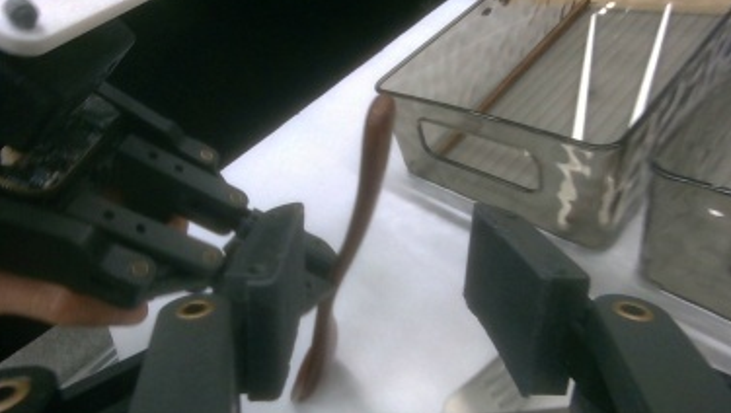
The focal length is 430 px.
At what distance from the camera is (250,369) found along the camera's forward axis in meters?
0.070

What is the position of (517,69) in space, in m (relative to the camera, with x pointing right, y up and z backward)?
(0.127, 0.116, -0.361)

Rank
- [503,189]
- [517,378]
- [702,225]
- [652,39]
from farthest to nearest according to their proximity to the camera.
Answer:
[652,39] → [503,189] → [702,225] → [517,378]

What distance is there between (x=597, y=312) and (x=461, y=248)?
0.200 m

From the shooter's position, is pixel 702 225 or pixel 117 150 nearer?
pixel 117 150

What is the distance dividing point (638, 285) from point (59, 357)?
1.547m

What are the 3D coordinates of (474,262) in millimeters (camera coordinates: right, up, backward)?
(25, -13, -97)

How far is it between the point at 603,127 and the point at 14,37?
31.3 cm

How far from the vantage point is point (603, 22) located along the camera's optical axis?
37.7 centimetres

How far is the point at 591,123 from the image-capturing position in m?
0.299

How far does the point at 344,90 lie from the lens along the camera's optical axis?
0.449 m

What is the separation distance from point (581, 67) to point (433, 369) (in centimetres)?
26.9

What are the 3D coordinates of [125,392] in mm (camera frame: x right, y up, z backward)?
(-36, -28, -61)

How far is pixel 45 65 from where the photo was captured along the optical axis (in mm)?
109

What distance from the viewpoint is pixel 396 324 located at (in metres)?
0.243

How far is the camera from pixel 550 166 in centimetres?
21.1

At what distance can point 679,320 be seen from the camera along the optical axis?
0.653 feet

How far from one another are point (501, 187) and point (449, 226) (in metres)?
0.045

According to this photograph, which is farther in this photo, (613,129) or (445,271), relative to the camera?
(613,129)

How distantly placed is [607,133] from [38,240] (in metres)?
0.311

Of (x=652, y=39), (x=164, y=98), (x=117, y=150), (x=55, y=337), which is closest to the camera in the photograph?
(x=117, y=150)

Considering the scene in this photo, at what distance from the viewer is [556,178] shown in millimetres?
214

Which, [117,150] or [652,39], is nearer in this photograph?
[117,150]
